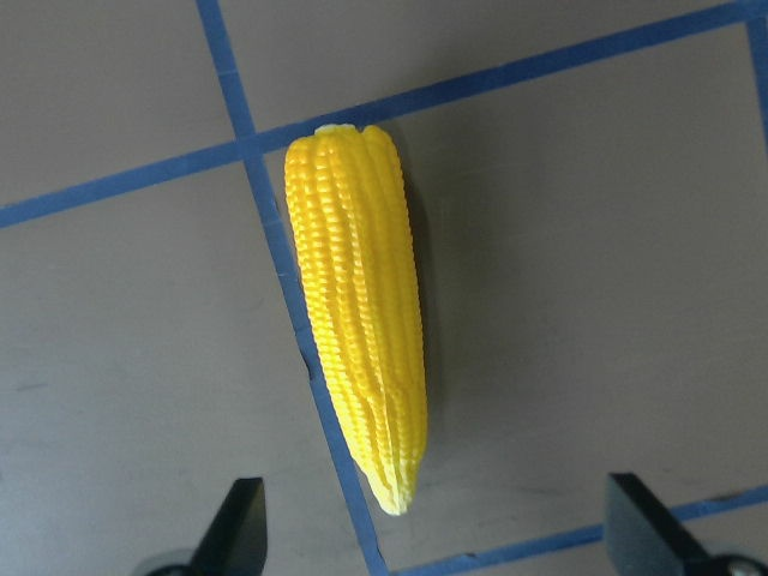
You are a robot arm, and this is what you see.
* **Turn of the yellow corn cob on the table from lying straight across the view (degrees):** 82
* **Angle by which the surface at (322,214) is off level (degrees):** 17
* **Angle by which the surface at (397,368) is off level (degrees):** 31
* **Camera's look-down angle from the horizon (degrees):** 80
